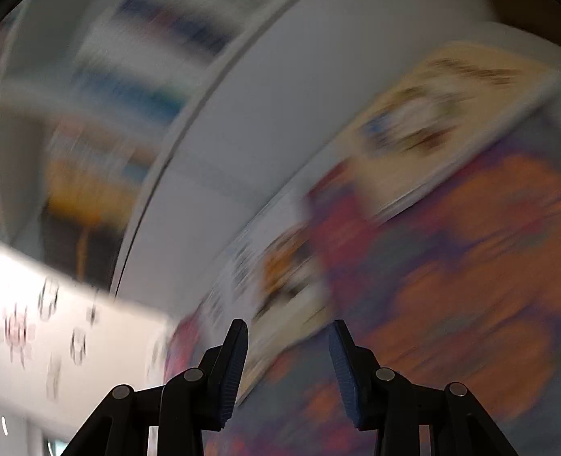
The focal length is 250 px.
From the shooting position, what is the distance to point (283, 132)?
13.20 inches

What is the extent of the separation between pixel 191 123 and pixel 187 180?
9.8 cm

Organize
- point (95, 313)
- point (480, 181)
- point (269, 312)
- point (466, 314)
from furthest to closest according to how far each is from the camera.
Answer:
point (95, 313) > point (269, 312) > point (480, 181) > point (466, 314)

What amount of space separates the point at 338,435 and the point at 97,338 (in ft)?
5.95

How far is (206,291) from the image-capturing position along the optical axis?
462 millimetres

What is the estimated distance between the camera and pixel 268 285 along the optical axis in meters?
0.27

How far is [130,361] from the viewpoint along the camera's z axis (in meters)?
1.30

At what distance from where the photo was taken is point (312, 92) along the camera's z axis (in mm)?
295

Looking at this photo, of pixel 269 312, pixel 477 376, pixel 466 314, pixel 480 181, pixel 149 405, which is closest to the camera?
pixel 149 405

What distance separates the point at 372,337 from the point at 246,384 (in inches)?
6.37

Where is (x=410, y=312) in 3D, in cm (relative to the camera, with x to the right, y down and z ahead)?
(8.5, 5.3, 14.1)

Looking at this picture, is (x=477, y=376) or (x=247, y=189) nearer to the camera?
(x=477, y=376)

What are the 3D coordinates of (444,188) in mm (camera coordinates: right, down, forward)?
(121, -33, 156)

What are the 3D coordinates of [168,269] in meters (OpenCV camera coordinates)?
(-0.253, 0.087, 0.517)

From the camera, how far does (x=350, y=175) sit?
0.832 feet

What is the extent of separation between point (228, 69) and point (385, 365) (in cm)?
34.6

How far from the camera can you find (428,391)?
0.06m

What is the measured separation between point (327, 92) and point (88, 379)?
186.9 cm

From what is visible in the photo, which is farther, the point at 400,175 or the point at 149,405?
the point at 400,175

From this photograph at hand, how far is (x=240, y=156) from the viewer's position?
1.174 feet

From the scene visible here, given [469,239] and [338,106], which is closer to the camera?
[469,239]

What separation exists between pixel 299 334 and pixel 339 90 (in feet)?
0.98

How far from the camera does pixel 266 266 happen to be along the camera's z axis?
295mm
